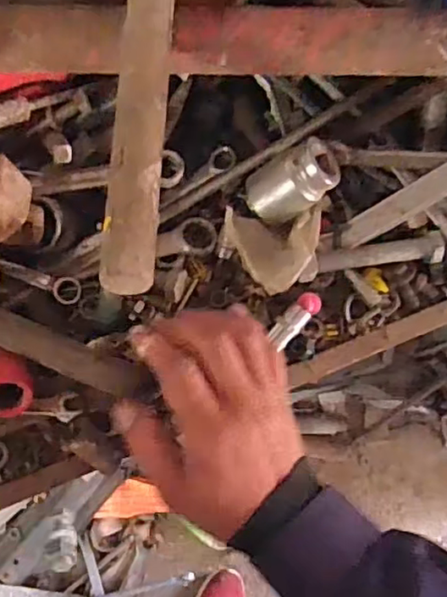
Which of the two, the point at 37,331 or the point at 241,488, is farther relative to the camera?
the point at 37,331

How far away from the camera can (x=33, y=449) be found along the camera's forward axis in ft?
1.45

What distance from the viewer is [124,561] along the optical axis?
1.30 metres

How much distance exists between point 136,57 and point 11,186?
11.8cm

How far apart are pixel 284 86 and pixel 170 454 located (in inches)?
11.76

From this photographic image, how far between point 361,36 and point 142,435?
0.29 m

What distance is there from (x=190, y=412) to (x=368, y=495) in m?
1.19

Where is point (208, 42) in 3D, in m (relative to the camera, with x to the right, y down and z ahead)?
(-0.012, -0.163, 0.428)

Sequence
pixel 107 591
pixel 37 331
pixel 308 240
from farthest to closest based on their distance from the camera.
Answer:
pixel 107 591 → pixel 308 240 → pixel 37 331

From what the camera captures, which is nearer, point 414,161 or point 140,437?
point 140,437

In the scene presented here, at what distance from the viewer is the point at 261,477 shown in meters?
0.38

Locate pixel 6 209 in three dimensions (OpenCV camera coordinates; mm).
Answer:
(-144, -56, 407)

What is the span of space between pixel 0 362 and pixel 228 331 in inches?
6.18

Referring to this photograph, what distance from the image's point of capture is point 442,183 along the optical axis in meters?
0.48

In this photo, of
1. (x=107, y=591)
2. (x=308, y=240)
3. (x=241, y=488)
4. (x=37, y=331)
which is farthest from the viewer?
(x=107, y=591)

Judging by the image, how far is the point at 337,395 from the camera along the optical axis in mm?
1434

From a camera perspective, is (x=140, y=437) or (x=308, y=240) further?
(x=308, y=240)

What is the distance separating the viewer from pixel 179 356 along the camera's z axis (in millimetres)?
388

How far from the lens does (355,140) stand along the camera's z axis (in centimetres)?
49.6

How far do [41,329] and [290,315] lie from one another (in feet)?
0.61

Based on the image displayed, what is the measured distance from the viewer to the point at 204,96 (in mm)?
505

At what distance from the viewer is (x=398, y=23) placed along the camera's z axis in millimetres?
424

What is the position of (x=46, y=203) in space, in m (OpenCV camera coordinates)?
(-0.130, -0.066, 0.453)
